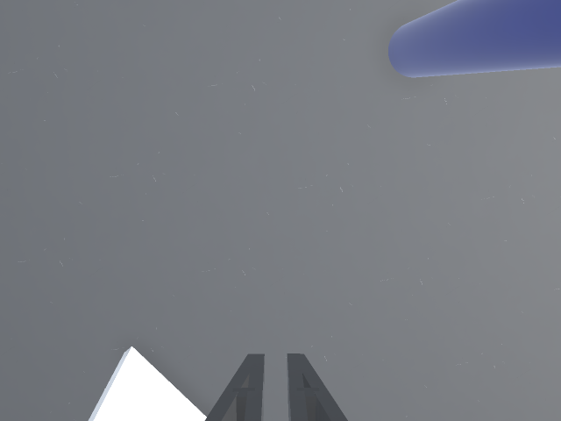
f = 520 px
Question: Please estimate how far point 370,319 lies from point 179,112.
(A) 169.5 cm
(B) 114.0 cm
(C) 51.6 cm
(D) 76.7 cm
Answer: C

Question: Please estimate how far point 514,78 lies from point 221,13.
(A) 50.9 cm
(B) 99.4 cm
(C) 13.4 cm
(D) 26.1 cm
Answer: A

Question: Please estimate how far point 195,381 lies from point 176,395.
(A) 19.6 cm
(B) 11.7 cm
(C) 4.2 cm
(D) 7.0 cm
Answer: C

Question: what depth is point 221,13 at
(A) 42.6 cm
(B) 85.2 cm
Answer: B

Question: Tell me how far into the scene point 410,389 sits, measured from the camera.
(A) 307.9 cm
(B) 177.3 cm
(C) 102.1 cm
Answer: C

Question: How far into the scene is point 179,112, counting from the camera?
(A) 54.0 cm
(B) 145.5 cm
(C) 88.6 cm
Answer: C

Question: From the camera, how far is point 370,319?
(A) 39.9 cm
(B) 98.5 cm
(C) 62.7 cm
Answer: B

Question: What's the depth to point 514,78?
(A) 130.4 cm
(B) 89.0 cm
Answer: B

